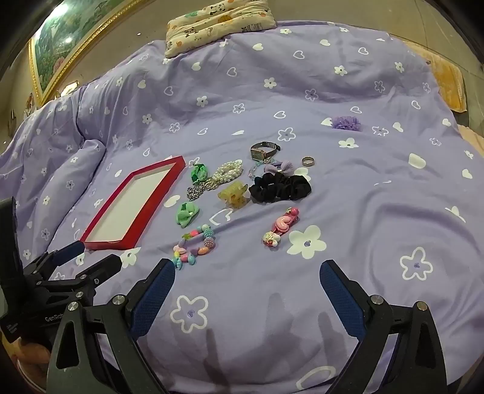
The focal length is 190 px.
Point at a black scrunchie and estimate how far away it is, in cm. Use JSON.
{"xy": [273, 186], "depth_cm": 26.4}
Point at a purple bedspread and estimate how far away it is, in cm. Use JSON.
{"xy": [247, 319], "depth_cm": 14.8}
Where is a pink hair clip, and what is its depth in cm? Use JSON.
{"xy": [271, 238], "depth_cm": 20.4}
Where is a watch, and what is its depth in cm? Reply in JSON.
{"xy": [259, 155], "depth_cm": 36.5}
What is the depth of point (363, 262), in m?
0.156
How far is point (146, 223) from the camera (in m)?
0.315
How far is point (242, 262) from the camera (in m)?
0.198
